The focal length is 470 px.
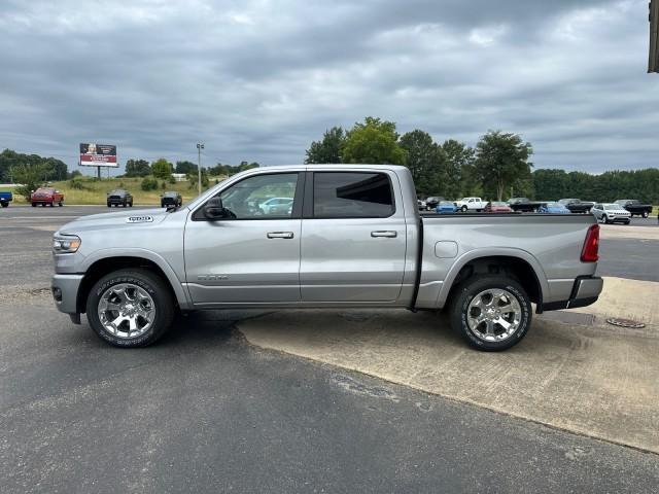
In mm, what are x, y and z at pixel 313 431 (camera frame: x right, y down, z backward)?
(-107, 1235, -3150)

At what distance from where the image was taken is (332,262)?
4.52 m

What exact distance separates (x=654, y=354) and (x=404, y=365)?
2561 millimetres

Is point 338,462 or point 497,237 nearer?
point 338,462

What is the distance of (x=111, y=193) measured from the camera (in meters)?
45.7

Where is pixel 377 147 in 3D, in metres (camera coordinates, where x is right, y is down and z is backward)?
(6.46, -13.41, -63.62)

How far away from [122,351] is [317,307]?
6.44 ft

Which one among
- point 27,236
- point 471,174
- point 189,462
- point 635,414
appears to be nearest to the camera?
point 189,462

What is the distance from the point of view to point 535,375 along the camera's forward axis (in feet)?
13.4

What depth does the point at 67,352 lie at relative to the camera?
462 centimetres

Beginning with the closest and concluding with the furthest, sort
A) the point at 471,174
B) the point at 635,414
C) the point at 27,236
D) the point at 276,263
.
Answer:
1. the point at 635,414
2. the point at 276,263
3. the point at 27,236
4. the point at 471,174

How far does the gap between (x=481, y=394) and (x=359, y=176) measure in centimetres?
231

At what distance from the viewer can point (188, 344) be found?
191 inches

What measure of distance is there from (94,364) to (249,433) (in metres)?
2.00

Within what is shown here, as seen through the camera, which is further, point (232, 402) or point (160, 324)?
point (160, 324)

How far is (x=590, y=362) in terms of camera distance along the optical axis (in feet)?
14.5

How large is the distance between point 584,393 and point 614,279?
19.5ft

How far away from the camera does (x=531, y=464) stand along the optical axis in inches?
110

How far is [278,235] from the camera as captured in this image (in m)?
4.48

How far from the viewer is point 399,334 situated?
5.20 m

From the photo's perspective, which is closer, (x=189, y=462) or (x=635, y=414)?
(x=189, y=462)

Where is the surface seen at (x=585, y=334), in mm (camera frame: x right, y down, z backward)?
(2867, 986, -5281)

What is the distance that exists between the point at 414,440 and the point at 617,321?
4107 mm
